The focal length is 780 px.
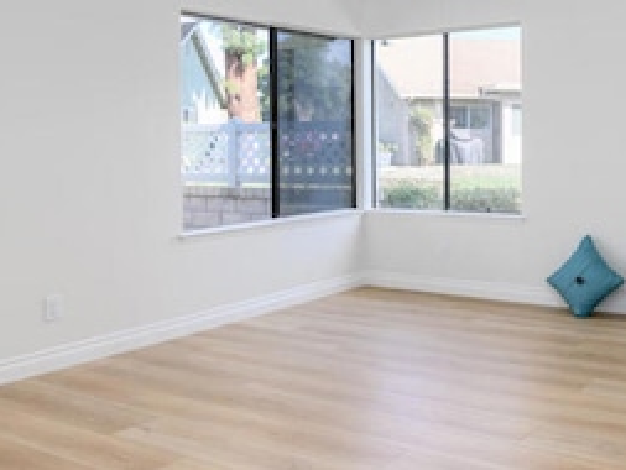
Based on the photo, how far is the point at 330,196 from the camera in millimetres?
6143

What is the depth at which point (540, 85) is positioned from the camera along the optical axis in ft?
16.6

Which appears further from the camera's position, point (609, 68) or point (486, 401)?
point (609, 68)

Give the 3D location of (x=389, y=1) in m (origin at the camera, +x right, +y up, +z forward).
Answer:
(0.58, 1.79, 5.84)

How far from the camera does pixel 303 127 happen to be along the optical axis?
5798 mm

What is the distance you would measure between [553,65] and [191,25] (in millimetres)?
2347

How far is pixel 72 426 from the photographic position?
362 centimetres

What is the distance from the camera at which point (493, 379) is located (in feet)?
12.5

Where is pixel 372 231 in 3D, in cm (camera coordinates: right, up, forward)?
(49, 4, 627)

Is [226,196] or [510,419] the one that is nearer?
[510,419]

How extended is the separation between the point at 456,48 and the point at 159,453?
3604 mm

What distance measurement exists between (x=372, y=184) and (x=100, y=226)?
2.34 m

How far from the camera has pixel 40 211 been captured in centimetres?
438

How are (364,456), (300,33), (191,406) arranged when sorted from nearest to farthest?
(364,456), (191,406), (300,33)

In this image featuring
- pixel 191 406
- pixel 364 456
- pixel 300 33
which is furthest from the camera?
pixel 300 33

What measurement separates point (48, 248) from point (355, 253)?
2477mm

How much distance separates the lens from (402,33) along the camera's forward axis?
583cm

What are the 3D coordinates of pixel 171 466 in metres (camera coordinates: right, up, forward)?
(-0.47, -0.81, 3.12)

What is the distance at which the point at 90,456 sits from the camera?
3.28 meters

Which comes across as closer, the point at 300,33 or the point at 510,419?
the point at 510,419

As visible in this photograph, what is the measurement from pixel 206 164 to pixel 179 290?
81 centimetres

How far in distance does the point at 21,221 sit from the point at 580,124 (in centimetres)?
327

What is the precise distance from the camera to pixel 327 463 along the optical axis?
300 centimetres
